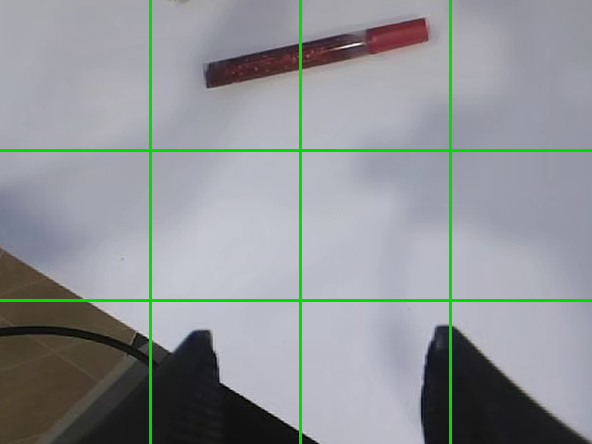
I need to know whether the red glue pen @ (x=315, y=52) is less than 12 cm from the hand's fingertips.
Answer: no
